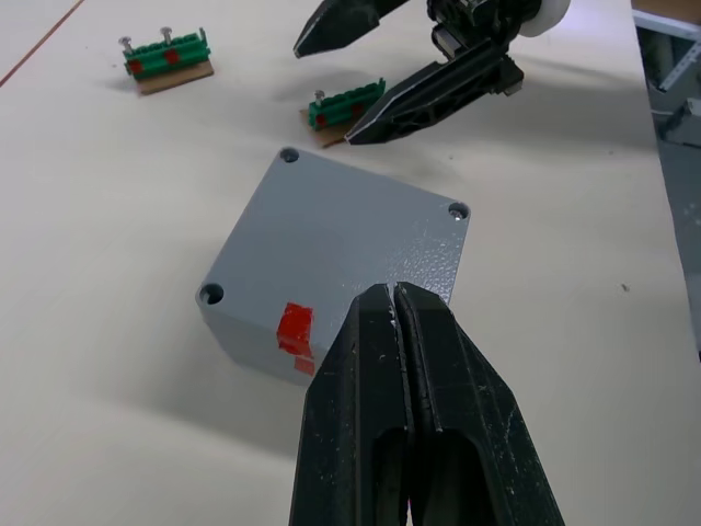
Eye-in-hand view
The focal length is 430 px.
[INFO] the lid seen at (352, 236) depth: 14.7 cm
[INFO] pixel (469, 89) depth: 20.1 cm
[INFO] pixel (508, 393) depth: 6.5 cm
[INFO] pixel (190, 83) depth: 26.8 cm
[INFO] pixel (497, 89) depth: 20.8 cm
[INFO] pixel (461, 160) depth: 25.2 cm
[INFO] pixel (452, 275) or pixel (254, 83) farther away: Pixel (254, 83)
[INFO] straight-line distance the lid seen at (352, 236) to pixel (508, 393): 9.0 cm
